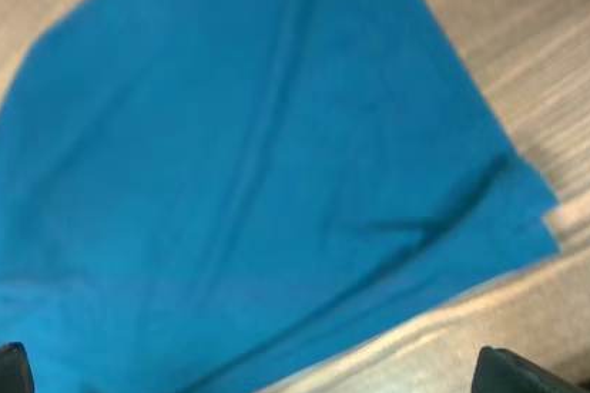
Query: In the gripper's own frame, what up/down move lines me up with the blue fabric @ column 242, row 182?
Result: down 4.1 inches
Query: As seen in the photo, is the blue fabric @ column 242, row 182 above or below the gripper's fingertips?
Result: above
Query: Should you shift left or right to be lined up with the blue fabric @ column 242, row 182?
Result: left
